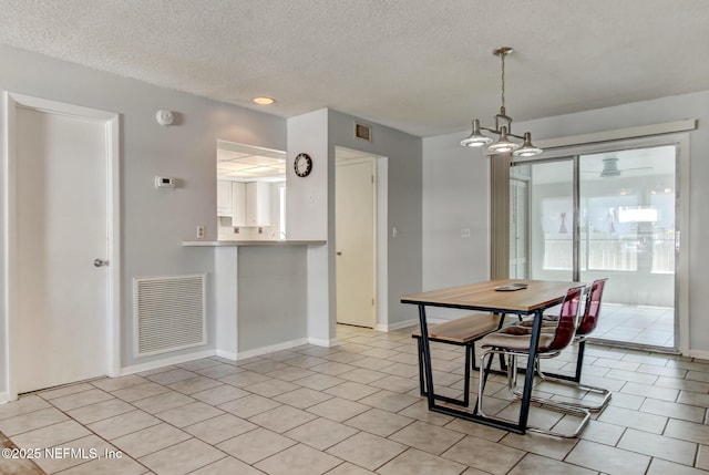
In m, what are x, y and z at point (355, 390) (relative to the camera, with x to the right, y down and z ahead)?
(0.00, 1.11, 3.31)

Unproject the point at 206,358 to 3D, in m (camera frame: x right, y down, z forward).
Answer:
(-1.37, 1.12, 4.20)

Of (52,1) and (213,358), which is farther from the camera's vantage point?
(213,358)

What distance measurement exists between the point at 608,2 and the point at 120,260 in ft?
12.5

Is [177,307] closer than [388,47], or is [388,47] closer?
[388,47]

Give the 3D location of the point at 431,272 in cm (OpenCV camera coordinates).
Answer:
(101, 47, 599)

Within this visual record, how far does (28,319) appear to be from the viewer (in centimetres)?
324

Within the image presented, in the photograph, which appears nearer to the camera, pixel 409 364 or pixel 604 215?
pixel 409 364

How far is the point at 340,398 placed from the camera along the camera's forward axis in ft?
10.3

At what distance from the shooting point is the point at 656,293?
4.49 metres

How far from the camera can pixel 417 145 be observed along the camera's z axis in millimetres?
5984

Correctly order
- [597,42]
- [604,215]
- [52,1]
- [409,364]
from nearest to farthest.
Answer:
[52,1], [597,42], [409,364], [604,215]

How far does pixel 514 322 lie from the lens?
151 inches

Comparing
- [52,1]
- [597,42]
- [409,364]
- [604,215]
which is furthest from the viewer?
[604,215]

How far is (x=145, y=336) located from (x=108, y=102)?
75.7 inches

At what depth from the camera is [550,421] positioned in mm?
2727

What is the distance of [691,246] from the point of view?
167 inches

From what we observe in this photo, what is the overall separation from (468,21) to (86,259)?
323 centimetres

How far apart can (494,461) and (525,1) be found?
2.46 metres

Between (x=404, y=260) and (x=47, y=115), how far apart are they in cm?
396

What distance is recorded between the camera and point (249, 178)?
328 inches

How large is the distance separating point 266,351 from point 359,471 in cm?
237

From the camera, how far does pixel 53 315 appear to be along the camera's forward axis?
11.0 ft
